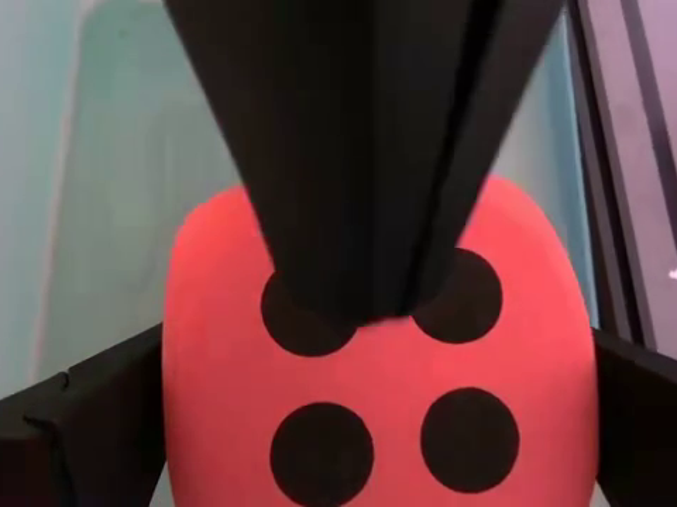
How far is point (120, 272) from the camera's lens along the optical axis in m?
0.172

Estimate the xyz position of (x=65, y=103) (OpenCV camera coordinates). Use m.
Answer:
(-0.111, -0.061, 0.180)

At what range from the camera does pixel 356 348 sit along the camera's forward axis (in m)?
0.090

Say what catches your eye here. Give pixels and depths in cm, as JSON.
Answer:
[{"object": "orange die", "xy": [375, 395], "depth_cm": 8.9}]

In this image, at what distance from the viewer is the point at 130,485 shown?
0.250 ft

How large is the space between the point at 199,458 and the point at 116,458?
1.6 centimetres

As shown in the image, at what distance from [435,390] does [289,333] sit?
1.21 inches

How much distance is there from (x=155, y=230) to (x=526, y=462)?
0.149m

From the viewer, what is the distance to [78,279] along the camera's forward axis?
16.7 cm

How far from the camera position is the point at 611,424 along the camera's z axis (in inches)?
3.29

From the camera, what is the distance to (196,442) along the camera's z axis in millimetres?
84

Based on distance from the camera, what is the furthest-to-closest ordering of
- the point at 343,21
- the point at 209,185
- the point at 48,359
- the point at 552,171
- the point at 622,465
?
the point at 552,171
the point at 209,185
the point at 48,359
the point at 622,465
the point at 343,21

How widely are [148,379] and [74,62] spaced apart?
163mm

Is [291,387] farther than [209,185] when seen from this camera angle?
No

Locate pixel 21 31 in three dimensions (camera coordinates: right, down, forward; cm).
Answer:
(-13.0, -9.1, 18.0)

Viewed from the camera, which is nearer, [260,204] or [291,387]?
[260,204]

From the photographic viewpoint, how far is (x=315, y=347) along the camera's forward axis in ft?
0.292

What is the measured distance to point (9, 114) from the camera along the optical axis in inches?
6.82
